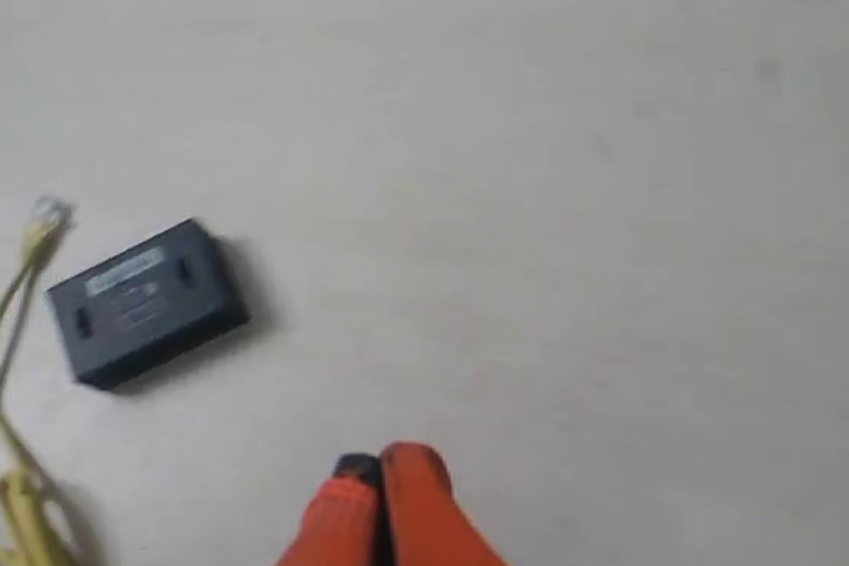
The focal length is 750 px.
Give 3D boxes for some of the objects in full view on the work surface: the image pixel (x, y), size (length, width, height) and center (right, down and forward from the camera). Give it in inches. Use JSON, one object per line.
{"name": "black rectangular box", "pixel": [175, 292], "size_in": [3.3, 2.1, 1.0], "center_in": [-5.0, 0.5, 13.8]}

